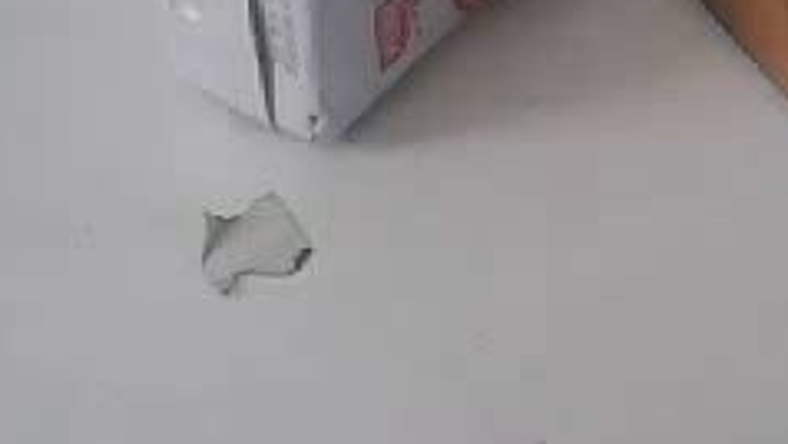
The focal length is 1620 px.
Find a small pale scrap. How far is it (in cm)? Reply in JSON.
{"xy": [253, 246], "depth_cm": 30.9}
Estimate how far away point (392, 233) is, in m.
0.31
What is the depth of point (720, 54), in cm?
36.0
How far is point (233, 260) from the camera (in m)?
0.31
